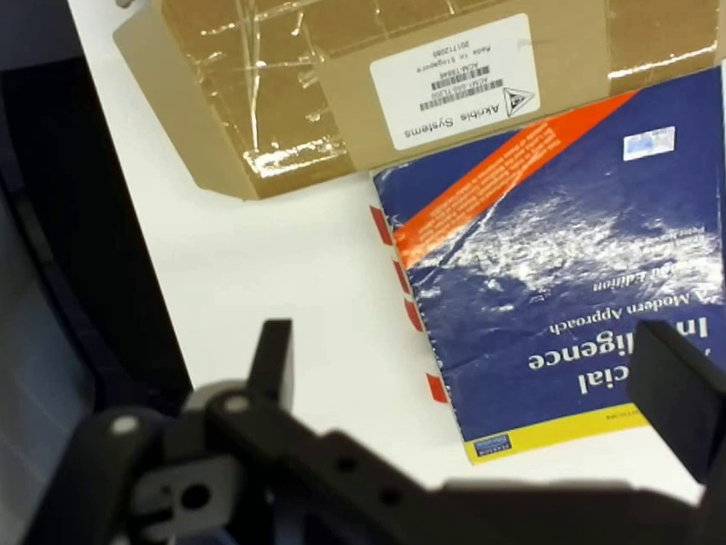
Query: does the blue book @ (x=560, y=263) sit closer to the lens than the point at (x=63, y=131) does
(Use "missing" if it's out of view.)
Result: Yes
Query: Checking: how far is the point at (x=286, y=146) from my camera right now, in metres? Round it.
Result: 0.32
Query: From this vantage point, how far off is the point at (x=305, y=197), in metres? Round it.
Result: 0.39
